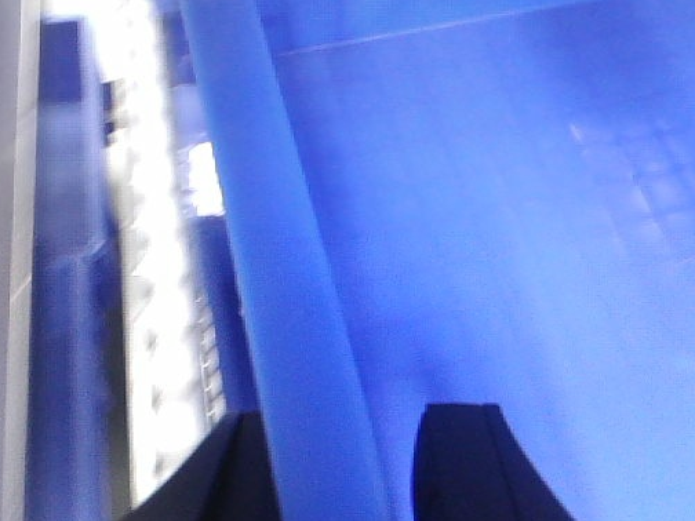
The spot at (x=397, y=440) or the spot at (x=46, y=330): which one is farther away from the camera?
the spot at (x=46, y=330)
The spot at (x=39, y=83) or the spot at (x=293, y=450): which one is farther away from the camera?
the spot at (x=39, y=83)
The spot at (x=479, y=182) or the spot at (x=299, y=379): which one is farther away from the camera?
the spot at (x=479, y=182)
